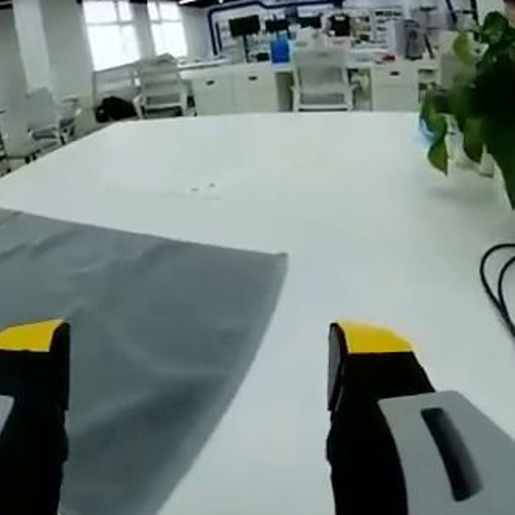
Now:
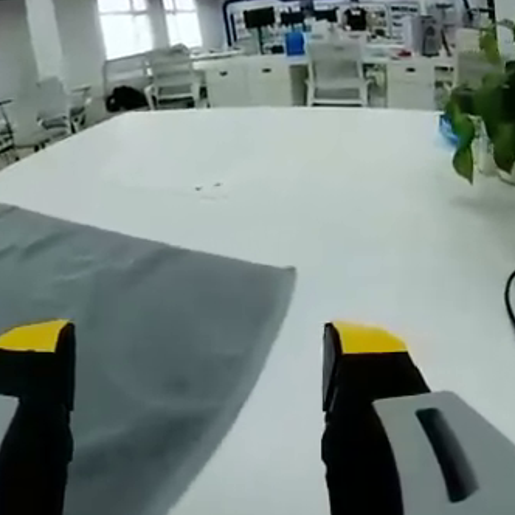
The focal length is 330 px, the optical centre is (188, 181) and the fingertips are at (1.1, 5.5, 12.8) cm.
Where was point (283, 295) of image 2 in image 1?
[276, 278]
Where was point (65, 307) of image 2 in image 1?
[73, 299]
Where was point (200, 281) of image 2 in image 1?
[201, 269]
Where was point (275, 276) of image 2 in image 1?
[268, 262]
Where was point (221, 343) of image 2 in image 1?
[222, 320]
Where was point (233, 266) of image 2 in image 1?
[229, 254]
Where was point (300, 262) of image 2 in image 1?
[290, 248]
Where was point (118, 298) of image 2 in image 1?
[128, 286]
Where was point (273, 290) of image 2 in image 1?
[266, 273]
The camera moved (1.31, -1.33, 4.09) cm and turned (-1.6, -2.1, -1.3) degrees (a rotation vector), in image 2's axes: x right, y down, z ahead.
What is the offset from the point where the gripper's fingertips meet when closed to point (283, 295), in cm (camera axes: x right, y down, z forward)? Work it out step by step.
Match in image 1: (276, 278)
Lens distortion: too large to triangulate
Depth ≈ 29.3 cm
Right of the camera ≈ 9.1 cm
Down from the camera ≈ 11.0 cm
From the fingertips = (right, down, depth) - fingertips = (9.1, 11.0, 29.3) - (1.1, 5.5, 12.8) = (8.0, 5.5, 16.5) cm
Between the fingers? no
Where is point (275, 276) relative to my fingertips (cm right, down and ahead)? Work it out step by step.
Match in image 1: (268, 262)
Lens distortion: too large to triangulate
Depth ≈ 31.9 cm
Right of the camera ≈ 8.9 cm
Down from the camera ≈ 9.8 cm
From the fingertips = (right, down, depth) - fingertips = (8.9, 9.8, 31.9) - (1.1, 5.5, 12.8) = (7.8, 4.3, 19.1) cm
Between the fingers? no
